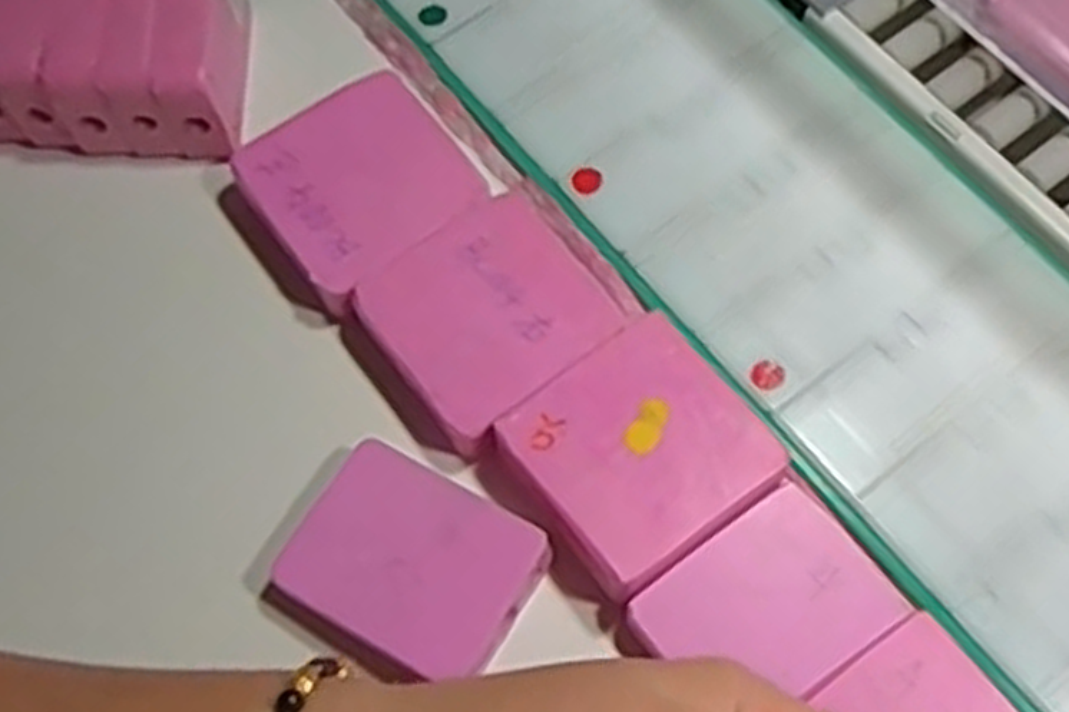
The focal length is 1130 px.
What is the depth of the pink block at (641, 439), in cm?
35.2
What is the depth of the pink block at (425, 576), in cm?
34.3
